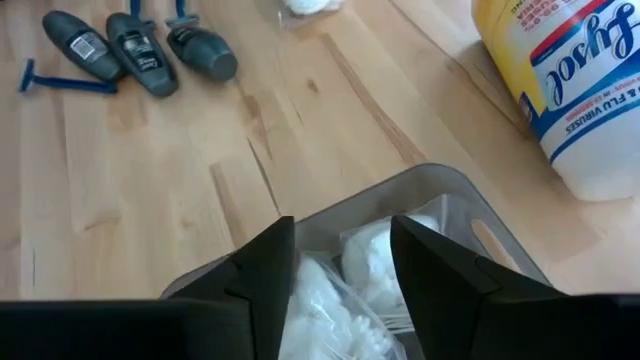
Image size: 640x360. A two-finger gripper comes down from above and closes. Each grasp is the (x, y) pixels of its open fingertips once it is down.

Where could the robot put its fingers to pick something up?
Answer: [[176, 85], [235, 39]]

